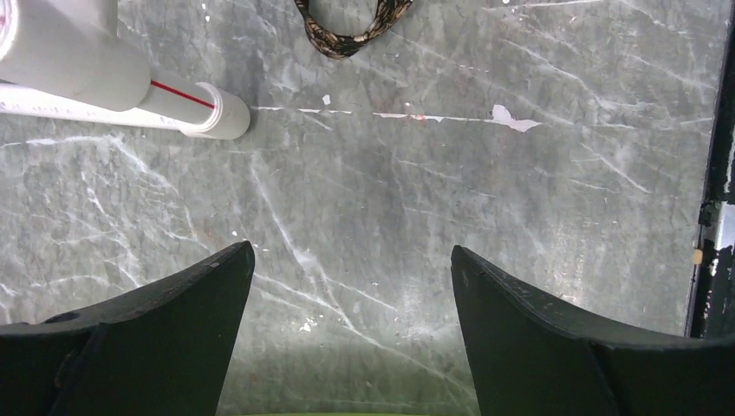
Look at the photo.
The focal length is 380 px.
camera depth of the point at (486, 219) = 26 centimetres
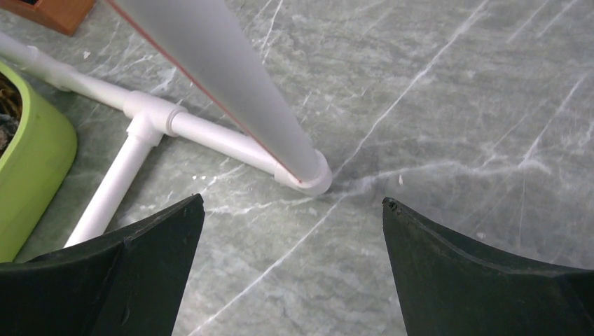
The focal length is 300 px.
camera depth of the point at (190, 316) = 28 centimetres
